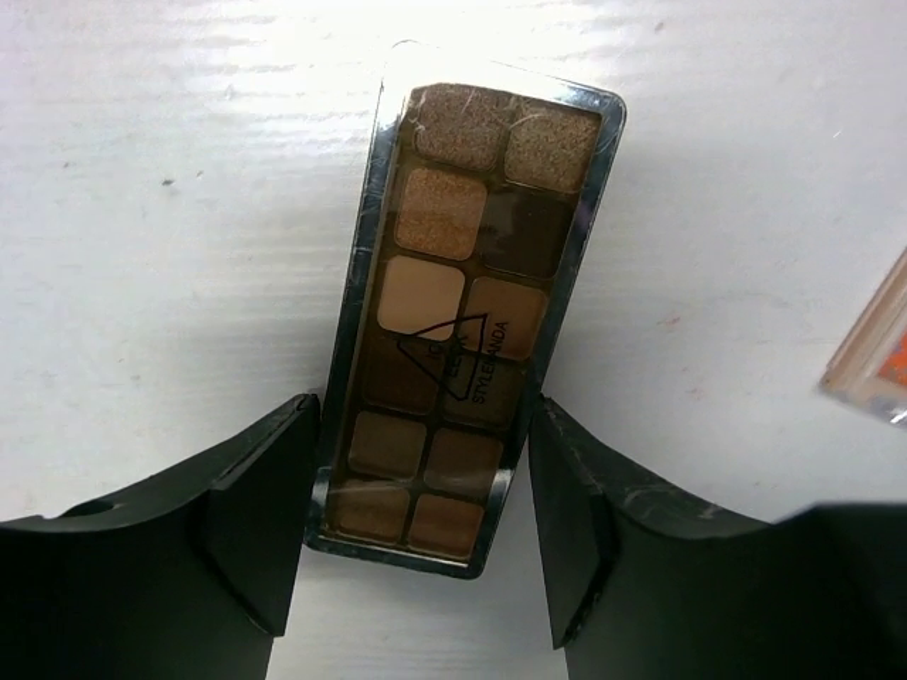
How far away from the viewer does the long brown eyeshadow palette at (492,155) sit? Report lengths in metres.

0.124 metres

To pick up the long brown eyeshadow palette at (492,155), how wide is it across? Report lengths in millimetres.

52 millimetres

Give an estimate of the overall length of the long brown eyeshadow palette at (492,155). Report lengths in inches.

5.2 inches

